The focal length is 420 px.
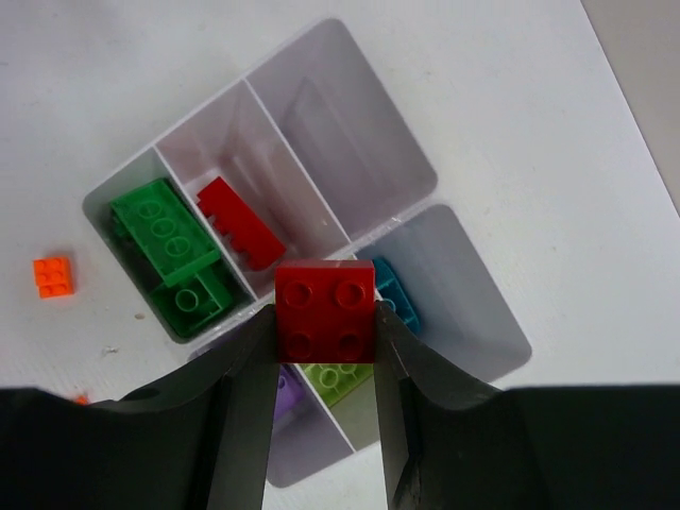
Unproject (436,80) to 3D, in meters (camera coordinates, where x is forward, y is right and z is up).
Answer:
(0.355, 0.080, 0.151)

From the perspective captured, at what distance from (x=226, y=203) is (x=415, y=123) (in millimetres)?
175

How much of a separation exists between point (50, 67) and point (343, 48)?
0.206 m

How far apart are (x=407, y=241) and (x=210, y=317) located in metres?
0.121

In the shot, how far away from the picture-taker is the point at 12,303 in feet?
0.843

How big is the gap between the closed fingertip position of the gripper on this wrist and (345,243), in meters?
0.063

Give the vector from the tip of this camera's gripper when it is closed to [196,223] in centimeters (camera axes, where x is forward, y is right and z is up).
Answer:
(8.3, -7.6, 3.8)

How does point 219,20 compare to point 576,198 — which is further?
point 576,198

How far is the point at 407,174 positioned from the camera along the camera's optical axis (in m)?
0.212

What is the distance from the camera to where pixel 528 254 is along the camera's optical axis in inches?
14.64

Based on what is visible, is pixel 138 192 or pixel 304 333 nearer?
pixel 304 333

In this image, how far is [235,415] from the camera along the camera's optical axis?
0.273ft

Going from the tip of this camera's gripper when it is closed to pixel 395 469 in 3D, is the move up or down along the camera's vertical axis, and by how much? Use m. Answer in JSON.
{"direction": "down", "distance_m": 0.024}

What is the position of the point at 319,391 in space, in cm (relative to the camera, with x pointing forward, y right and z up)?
(28.7, -1.6, -9.1)

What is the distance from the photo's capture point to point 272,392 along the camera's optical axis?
0.409 ft

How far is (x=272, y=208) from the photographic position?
11.69 inches

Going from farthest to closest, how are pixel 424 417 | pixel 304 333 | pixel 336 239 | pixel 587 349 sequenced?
pixel 587 349 → pixel 336 239 → pixel 304 333 → pixel 424 417

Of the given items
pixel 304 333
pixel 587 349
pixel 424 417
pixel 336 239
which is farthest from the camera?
pixel 587 349

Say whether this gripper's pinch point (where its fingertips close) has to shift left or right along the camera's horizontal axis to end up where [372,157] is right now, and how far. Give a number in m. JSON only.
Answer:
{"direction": "right", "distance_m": 0.022}

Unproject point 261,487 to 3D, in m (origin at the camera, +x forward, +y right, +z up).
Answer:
(0.108, -0.021, -0.060)

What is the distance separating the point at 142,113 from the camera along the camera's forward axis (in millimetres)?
285

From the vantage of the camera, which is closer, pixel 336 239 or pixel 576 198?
pixel 336 239

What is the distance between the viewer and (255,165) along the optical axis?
270 millimetres

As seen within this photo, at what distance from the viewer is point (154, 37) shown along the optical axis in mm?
290

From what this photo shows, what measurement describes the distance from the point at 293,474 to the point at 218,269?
12.3cm

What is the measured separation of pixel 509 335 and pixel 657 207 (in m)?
0.326

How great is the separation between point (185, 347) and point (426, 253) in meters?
0.140
